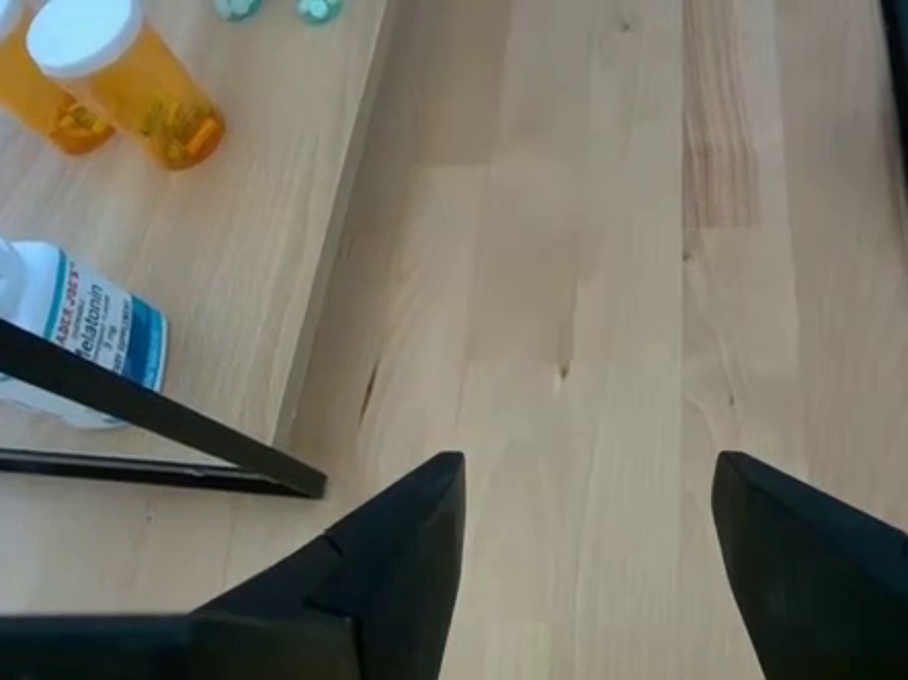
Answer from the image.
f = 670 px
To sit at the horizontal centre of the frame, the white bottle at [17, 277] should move right.
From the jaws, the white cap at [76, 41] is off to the left as seen in the photo.
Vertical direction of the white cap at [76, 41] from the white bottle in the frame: up
